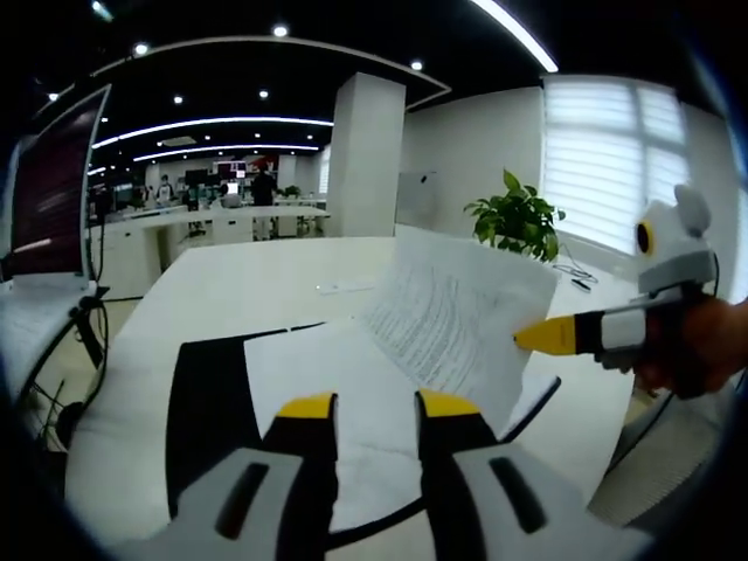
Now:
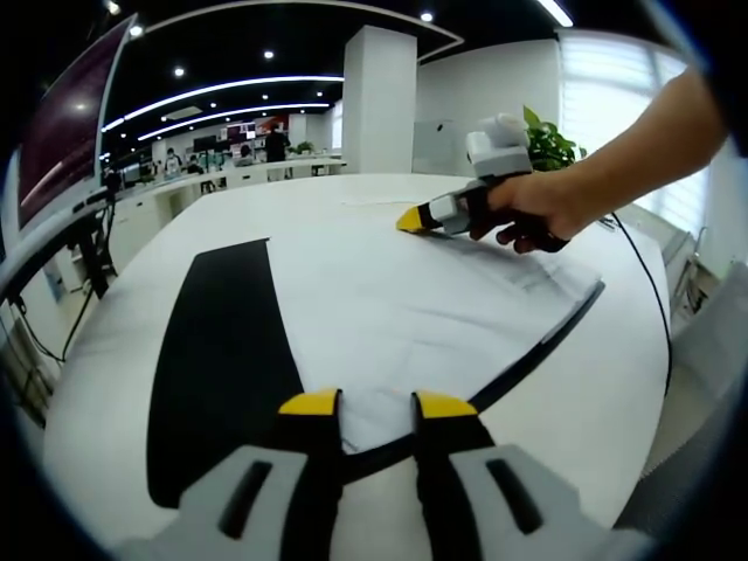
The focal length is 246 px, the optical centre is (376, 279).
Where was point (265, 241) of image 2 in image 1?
[244, 340]
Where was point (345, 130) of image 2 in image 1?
[331, 177]
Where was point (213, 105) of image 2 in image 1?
[207, 138]
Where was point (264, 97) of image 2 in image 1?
[256, 135]
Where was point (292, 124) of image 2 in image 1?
[282, 165]
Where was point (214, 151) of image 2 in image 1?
[204, 185]
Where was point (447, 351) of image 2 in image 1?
[384, 470]
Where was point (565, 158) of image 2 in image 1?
[543, 223]
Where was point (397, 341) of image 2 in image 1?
[348, 460]
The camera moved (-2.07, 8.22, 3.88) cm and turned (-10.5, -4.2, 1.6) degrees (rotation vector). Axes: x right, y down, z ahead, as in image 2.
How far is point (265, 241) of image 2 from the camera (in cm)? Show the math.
In image 1: (244, 340)
Lens distortion: too large to triangulate
Depth by eye: about 31.3 cm
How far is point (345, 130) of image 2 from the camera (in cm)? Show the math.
In image 1: (331, 177)
Lens distortion: too large to triangulate
Depth by eye: about 269.5 cm
